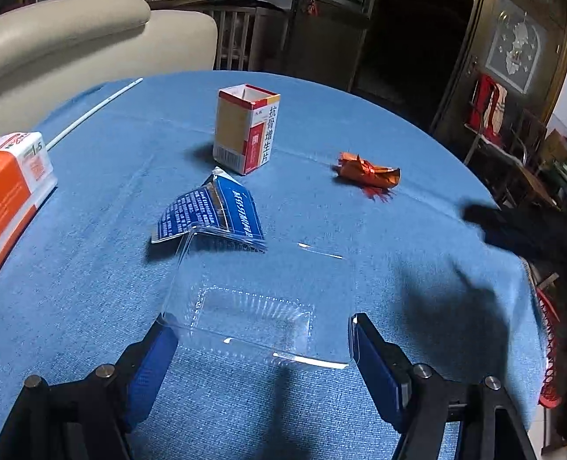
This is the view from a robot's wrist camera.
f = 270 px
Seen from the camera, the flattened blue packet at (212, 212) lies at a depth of 19 cm.
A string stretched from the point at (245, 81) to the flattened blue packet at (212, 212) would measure 48 cm.
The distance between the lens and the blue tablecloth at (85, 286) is 15 cm.
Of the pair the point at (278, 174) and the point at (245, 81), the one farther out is the point at (245, 81).
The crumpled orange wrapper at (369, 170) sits 29 cm from the camera.
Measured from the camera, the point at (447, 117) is 207 cm away.
